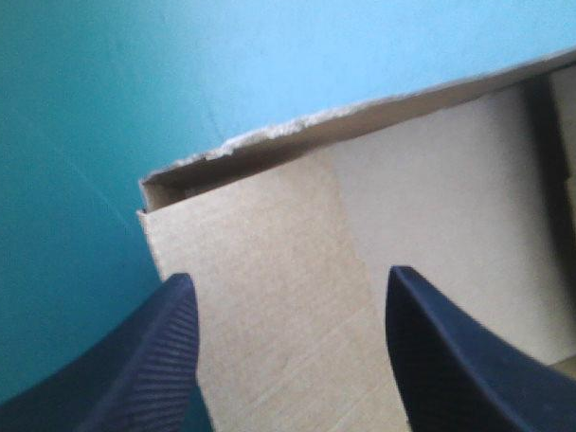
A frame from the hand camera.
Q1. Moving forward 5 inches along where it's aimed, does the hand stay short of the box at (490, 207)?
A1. Yep.

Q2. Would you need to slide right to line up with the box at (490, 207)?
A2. Yep.

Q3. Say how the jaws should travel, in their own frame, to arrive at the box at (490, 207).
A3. Right: 5.2 inches; down: 2.1 inches; forward: 7.0 inches.

